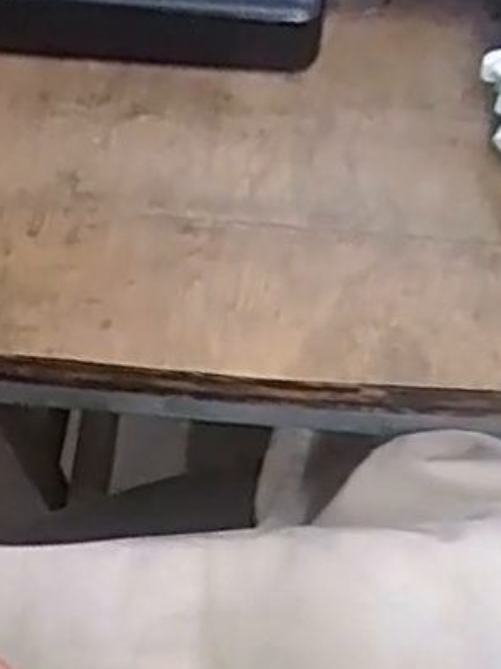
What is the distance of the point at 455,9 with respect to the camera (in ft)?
1.31

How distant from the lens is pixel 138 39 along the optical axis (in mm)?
369

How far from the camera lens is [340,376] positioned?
0.31 meters

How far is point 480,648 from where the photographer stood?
291 mm

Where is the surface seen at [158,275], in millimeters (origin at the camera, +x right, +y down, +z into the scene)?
(-27, -17, 327)

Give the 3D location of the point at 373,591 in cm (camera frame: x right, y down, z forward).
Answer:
(3.5, 7.3, 30.1)

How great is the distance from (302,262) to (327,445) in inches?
6.32

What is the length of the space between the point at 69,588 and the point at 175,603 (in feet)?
0.10

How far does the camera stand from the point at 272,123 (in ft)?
1.20

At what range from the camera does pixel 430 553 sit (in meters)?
0.31

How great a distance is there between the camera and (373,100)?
1.217 feet

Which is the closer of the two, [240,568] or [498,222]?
[240,568]

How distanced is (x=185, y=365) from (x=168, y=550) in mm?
54

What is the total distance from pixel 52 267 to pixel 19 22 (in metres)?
0.09

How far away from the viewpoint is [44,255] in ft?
1.08

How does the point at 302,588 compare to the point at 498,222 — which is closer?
the point at 302,588

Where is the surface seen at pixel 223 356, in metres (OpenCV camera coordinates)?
(-0.007, 0.007, 0.308)

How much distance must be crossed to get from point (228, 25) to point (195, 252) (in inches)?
3.14

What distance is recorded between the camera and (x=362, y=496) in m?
0.36

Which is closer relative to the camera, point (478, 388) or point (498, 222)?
point (478, 388)
